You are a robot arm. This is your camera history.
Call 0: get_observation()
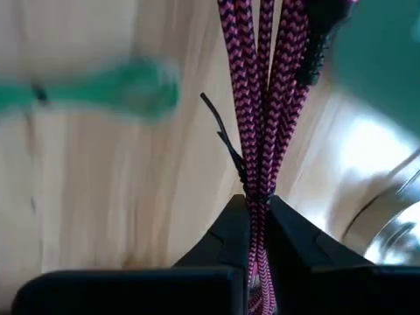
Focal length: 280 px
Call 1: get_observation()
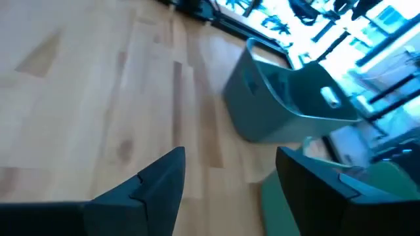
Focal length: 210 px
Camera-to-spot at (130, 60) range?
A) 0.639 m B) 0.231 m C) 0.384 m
C) 0.384 m
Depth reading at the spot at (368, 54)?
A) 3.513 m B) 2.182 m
A) 3.513 m
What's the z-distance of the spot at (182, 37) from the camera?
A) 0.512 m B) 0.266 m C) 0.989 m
A) 0.512 m
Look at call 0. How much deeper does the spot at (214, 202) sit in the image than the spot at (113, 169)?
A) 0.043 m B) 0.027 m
A) 0.043 m
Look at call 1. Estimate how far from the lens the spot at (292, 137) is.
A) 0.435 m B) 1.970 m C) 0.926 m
A) 0.435 m
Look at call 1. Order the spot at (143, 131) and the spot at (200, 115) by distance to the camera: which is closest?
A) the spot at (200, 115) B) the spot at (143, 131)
B) the spot at (143, 131)
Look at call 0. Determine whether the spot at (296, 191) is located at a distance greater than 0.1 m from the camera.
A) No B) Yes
B) Yes
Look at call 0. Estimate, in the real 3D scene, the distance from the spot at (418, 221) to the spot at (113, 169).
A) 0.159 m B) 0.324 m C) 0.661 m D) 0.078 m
B) 0.324 m
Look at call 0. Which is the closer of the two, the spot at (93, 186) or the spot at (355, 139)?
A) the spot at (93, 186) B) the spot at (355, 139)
A) the spot at (93, 186)
